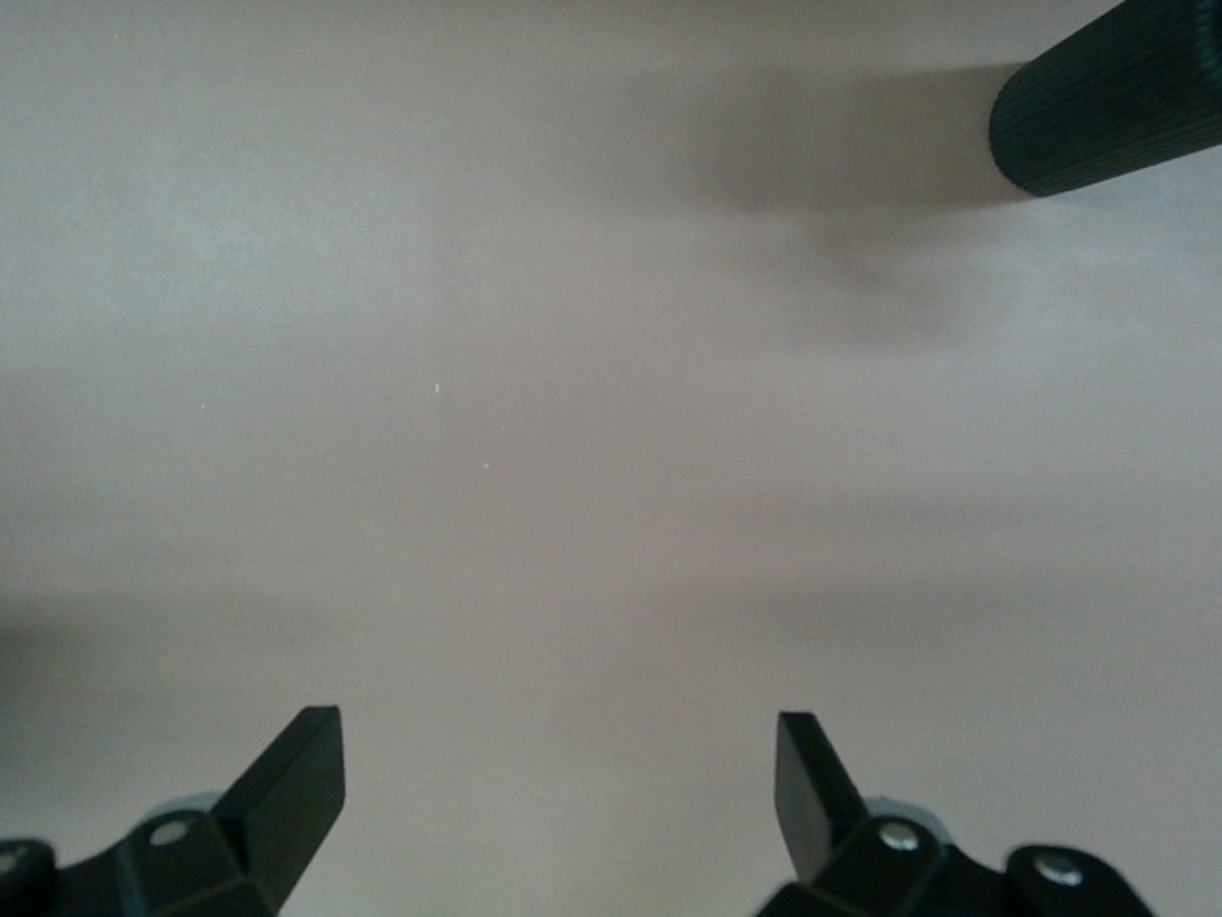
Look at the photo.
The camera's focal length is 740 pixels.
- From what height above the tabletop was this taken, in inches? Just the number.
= 21.8
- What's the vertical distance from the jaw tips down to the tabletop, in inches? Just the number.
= 15.8
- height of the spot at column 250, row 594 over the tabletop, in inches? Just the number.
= 0.0
